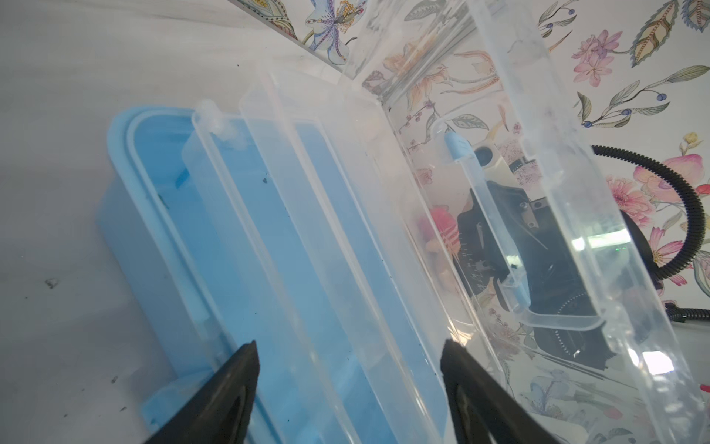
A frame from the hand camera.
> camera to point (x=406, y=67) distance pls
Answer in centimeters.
Maybe 66.9 centimeters.
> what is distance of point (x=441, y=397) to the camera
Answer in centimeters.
Roughly 17.3 centimeters from the viewpoint.
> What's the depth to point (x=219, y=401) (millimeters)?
About 68 millimeters from the camera.
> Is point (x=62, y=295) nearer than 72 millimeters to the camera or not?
no
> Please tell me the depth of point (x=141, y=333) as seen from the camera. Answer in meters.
Approximately 0.137 meters.
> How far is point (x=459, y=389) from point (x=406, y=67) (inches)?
About 28.9 inches.
